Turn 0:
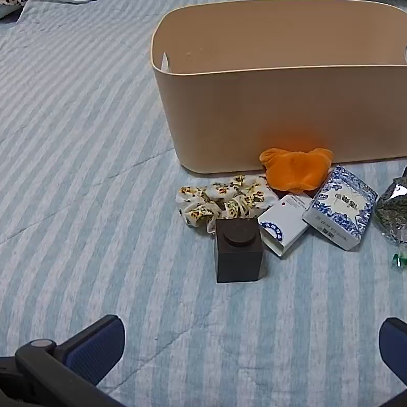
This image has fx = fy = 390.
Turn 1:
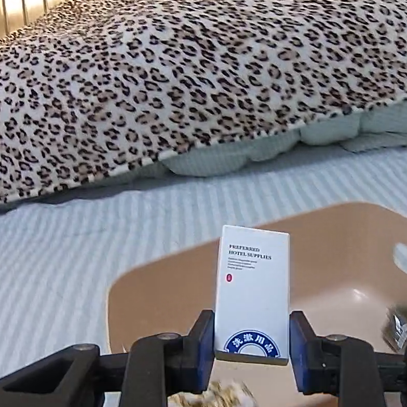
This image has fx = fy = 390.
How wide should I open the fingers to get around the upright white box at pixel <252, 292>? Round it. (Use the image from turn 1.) 3 cm.
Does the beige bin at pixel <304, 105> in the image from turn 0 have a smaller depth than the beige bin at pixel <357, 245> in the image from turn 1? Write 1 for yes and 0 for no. 1
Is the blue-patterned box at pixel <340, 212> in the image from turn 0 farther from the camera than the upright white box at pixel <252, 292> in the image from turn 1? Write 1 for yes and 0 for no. 1
